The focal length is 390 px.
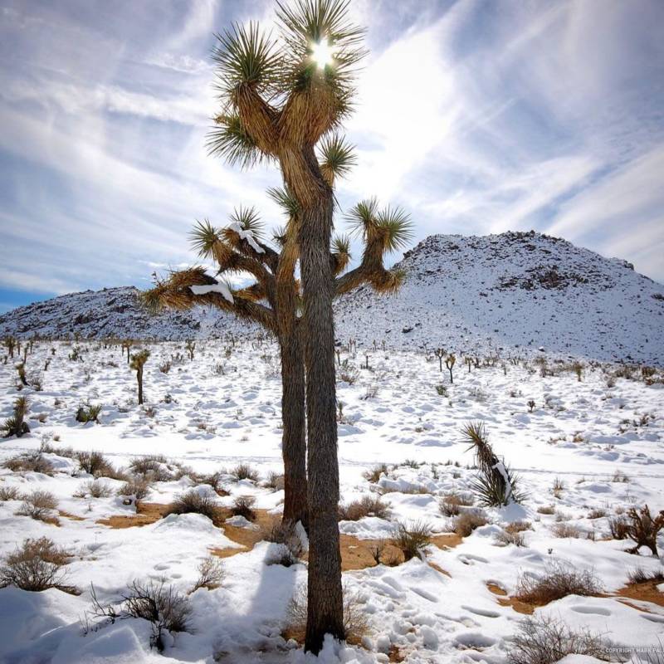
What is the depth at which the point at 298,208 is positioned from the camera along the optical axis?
12.3 feet

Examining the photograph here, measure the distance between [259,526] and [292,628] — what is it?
240cm

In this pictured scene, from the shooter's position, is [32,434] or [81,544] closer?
[81,544]

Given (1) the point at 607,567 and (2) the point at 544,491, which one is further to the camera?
(2) the point at 544,491

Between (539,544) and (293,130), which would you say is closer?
(293,130)

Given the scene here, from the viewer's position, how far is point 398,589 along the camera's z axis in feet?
14.2

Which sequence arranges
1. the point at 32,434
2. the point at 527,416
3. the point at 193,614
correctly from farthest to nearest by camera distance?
the point at 527,416 → the point at 32,434 → the point at 193,614

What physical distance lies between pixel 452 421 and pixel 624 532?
25.8 ft

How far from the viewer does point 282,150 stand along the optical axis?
3.64 metres

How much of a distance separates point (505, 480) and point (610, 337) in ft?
115

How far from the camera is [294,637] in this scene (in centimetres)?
347

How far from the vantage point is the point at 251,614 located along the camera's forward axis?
365cm

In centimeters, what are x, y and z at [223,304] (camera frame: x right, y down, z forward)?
(-172, -44, 611)

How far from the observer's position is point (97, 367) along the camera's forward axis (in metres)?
19.7

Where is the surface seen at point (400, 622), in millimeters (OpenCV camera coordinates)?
(663, 2810, 3734)

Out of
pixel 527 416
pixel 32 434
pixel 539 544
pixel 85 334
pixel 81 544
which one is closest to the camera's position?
pixel 81 544

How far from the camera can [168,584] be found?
12.9ft

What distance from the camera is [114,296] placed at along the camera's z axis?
6109cm

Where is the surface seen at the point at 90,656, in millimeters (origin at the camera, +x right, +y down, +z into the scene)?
(-1650, 2210, 2629)

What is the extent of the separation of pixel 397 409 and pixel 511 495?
306 inches

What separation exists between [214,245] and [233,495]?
15.8 ft

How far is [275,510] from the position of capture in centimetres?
685

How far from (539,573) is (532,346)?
3160 cm
